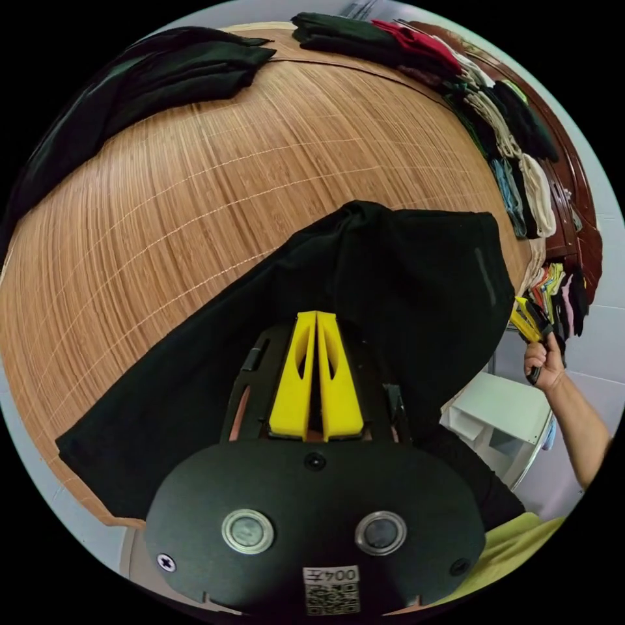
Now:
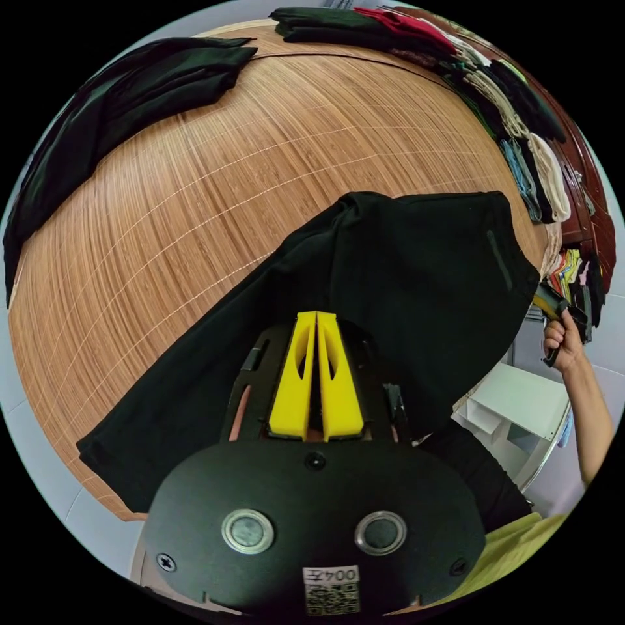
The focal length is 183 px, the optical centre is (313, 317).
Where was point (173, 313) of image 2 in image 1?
[171, 302]
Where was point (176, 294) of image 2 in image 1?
[175, 282]
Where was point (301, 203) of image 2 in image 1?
[309, 203]
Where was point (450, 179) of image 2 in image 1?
[443, 194]
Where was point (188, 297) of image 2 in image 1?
[189, 285]
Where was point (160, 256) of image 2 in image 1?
[162, 242]
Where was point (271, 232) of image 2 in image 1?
[279, 228]
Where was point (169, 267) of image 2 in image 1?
[171, 254]
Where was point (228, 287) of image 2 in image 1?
[231, 278]
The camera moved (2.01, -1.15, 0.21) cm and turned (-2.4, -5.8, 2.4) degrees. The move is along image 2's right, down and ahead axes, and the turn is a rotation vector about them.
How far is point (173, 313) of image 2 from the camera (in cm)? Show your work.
Match in image 1: (171, 302)
Lens distortion: too large to triangulate
Depth ≈ 15.0 cm
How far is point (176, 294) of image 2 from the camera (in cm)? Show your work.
Match in image 1: (175, 282)
Lens distortion: too large to triangulate
Depth ≈ 14.9 cm
